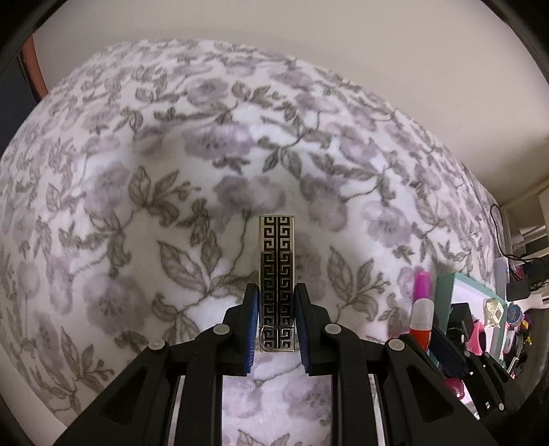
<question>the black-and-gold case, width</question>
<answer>About 20 mm, judging by the image.</answer>
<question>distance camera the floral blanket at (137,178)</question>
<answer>The floral blanket sits about 176 mm away.</answer>
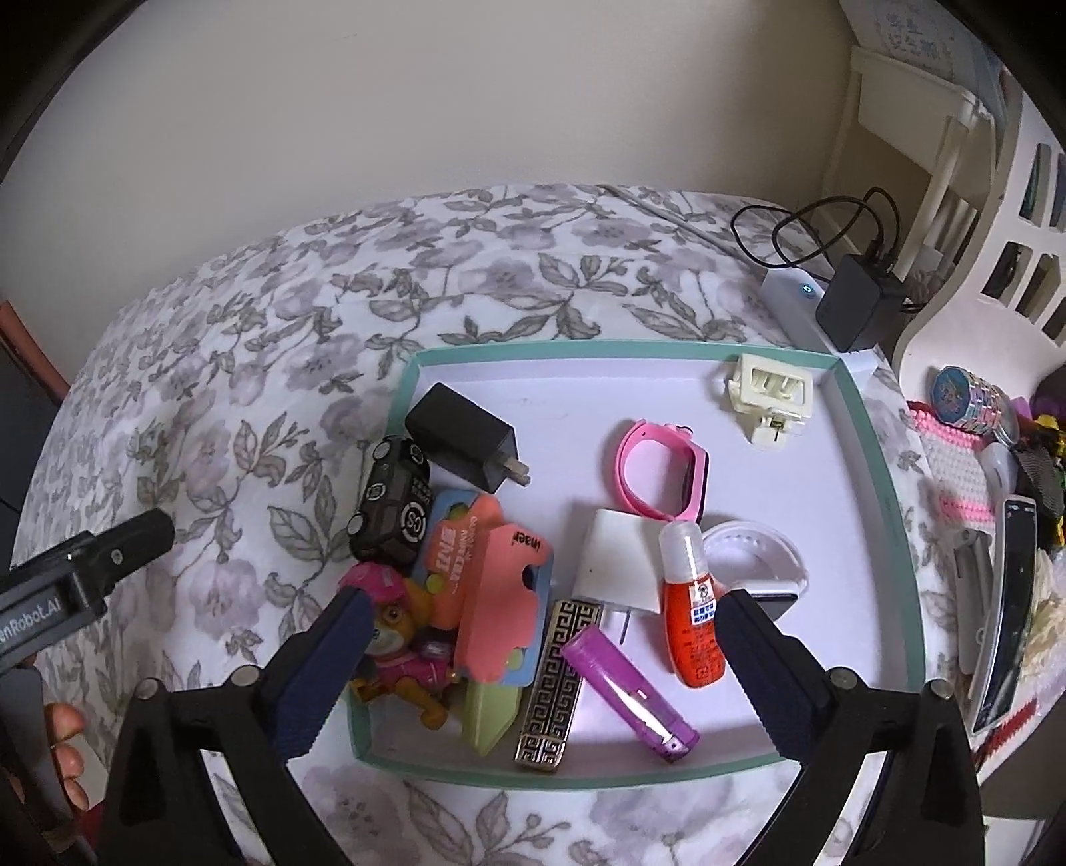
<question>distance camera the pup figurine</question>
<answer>The pup figurine sits about 148 mm away.</answer>
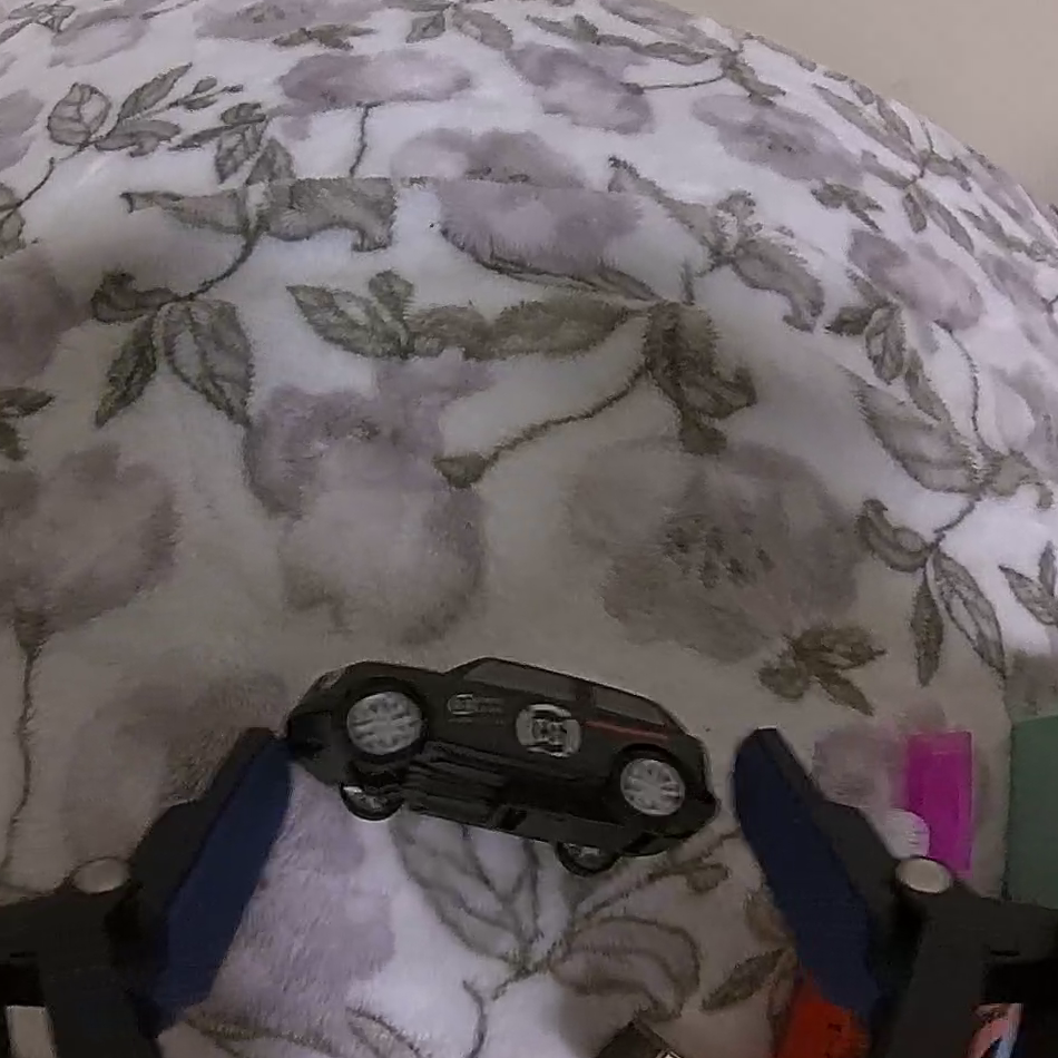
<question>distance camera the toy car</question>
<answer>The toy car sits about 103 mm away.</answer>
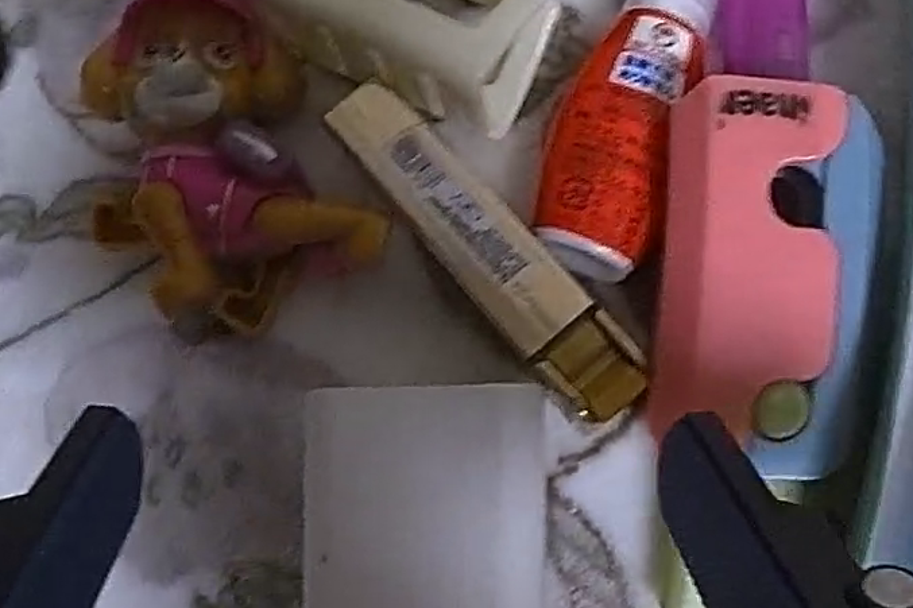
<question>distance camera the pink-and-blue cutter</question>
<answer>The pink-and-blue cutter sits about 130 mm away.</answer>
